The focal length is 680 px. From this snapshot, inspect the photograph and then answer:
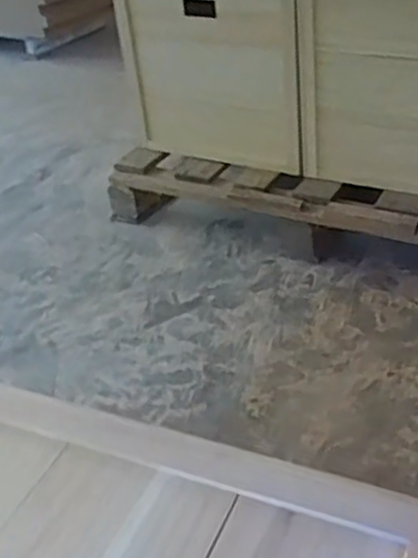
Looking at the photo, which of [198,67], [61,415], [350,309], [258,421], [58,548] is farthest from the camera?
[198,67]

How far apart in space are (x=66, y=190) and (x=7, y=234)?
266 millimetres

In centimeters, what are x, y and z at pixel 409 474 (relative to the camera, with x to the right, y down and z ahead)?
(33.1, 32.0, 110.0)

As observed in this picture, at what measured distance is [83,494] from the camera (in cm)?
53.2

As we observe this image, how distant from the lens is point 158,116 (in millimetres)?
1812

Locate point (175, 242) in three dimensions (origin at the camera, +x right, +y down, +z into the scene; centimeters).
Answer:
(-8.5, -9.6, 180.2)

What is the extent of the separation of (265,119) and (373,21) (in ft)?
1.244

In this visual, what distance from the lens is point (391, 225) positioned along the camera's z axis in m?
1.505

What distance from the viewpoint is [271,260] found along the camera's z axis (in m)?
1.670

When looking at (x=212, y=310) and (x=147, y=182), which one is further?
(x=147, y=182)

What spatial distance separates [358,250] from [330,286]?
0.113 m

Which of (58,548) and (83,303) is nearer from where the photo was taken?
(58,548)

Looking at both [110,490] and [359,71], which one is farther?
[359,71]

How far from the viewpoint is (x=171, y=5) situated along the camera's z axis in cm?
167.5

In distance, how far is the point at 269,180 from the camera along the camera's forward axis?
5.697 feet

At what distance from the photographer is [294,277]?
159.9 centimetres

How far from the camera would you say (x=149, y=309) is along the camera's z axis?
1589 millimetres

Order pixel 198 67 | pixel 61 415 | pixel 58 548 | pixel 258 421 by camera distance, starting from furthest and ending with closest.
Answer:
1. pixel 198 67
2. pixel 258 421
3. pixel 61 415
4. pixel 58 548

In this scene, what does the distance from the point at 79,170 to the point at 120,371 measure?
1.053 meters

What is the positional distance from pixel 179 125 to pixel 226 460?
4.571 feet

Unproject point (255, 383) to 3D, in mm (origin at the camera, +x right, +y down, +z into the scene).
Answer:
(93, 202, 1327)

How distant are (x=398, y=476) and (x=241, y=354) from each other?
41.9 centimetres

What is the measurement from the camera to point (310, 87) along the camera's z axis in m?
1.613
